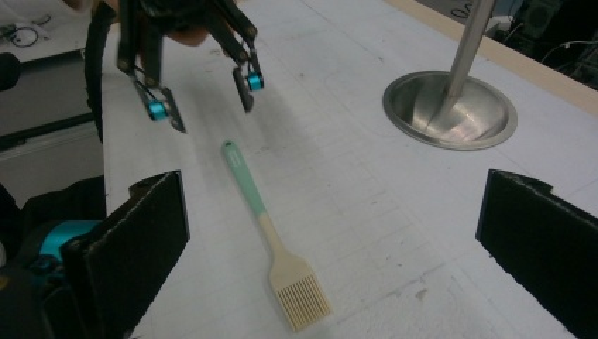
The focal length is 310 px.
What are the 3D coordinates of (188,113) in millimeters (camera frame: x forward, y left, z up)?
(377, 136, 68)

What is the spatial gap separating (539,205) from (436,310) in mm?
171

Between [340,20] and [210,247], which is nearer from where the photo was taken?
[210,247]

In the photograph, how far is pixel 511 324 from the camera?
20.4cm

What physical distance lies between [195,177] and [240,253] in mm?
101

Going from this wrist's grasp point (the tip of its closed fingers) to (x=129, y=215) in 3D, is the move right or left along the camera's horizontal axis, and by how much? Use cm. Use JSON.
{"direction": "left", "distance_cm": 4.6}

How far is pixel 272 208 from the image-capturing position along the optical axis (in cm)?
27.8

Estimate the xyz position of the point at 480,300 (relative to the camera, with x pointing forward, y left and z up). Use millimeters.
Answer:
(215, -128, -93)

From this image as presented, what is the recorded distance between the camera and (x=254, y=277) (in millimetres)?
235

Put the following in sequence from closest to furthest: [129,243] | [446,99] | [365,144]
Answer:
[129,243] → [365,144] → [446,99]

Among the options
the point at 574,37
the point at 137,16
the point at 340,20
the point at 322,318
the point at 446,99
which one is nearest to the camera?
the point at 322,318

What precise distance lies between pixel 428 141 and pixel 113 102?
39.4cm

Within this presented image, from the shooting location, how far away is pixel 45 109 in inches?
57.88

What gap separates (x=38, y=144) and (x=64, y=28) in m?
1.067

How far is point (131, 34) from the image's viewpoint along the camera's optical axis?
9.22 inches

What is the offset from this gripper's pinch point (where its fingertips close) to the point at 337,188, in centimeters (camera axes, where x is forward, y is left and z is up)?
(17.6, -2.8, -1.2)

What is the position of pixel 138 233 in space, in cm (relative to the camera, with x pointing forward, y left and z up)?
(7.0, 3.7, -1.5)

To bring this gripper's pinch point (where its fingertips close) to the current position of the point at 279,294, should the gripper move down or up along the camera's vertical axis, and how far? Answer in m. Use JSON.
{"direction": "down", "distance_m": 0.085}

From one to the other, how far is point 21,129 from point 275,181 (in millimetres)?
1656

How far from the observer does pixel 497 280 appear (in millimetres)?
223

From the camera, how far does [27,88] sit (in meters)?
1.610

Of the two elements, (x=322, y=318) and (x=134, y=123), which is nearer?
(x=322, y=318)

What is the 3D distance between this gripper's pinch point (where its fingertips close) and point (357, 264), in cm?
14.7

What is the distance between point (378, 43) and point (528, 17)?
1.313m

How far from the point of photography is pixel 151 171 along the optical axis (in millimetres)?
316

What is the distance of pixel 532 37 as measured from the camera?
52.37 inches

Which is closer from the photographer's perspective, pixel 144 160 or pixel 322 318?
pixel 322 318
